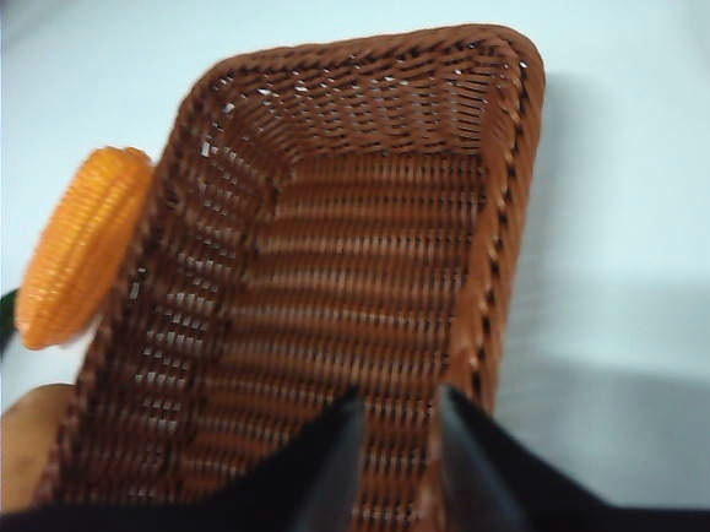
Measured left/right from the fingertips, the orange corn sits eighteen centimetres to the left.
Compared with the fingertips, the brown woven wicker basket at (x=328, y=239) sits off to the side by four centimetres to the left.
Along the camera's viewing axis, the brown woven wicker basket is thirty centimetres out.
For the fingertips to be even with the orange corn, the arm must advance nineteen centimetres.
